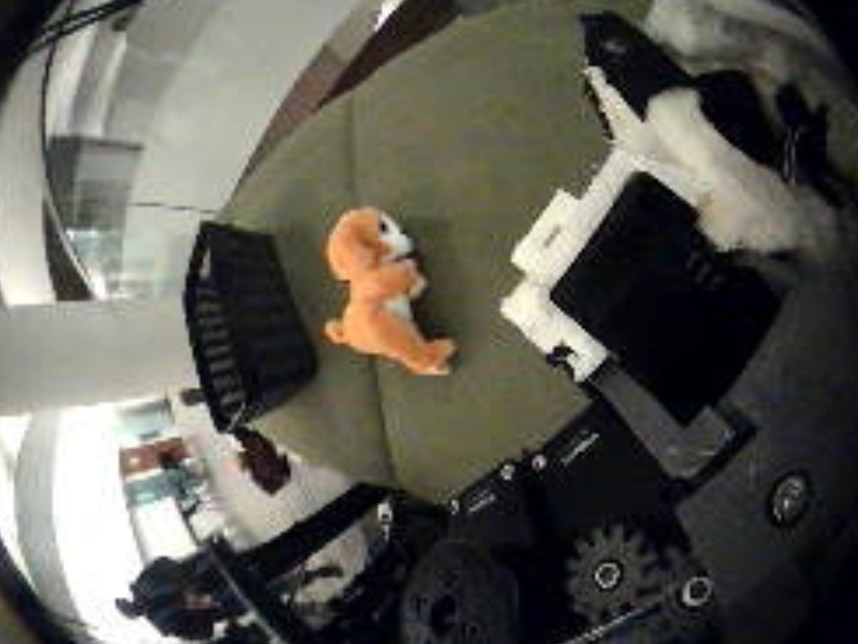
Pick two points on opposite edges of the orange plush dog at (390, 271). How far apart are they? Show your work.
Physical size: about 15.4 cm
Endpoints: (390, 218), (390, 358)
Size in the image = 358 - 218 = 140 px
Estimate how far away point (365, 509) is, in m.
0.46
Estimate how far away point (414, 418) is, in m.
0.35
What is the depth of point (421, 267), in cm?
32.2
